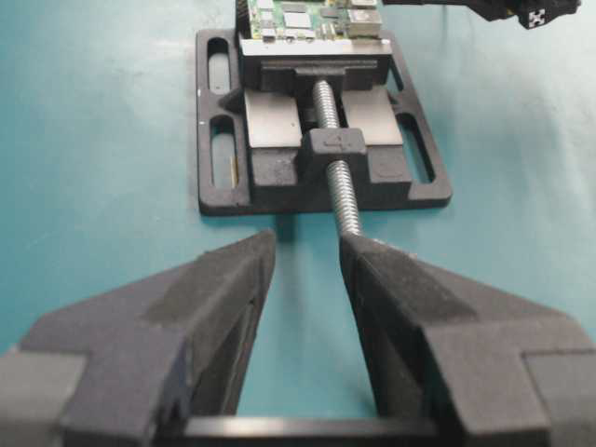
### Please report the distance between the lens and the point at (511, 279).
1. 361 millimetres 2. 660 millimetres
1. 361 millimetres

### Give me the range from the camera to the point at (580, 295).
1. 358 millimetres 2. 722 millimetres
1. 358 millimetres

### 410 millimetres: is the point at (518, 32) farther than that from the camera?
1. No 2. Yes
2. Yes

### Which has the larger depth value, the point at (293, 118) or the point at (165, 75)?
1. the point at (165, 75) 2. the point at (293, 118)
1. the point at (165, 75)

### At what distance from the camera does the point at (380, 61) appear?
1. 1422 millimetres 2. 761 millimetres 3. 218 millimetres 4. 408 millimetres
4. 408 millimetres

